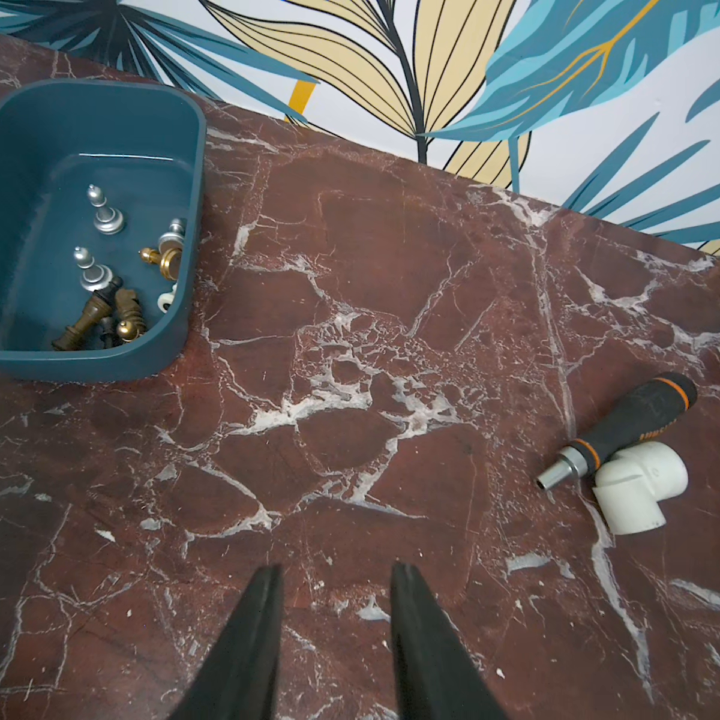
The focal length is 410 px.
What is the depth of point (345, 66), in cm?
41.0
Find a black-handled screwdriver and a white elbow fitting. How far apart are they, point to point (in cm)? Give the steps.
Black-handled screwdriver: at (635, 418), depth ≈ 31.1 cm
White elbow fitting: at (642, 489), depth ≈ 28.2 cm
Difference across the image ≈ 4.5 cm
Depth difference = 31.1 − 28.2 = 2.9 cm
Distance = √(difference across the image² + depth difference²) = √(4.5² + 2.9²) = 5.4 cm
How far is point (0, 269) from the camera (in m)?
0.32
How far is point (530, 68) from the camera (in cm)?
36.9
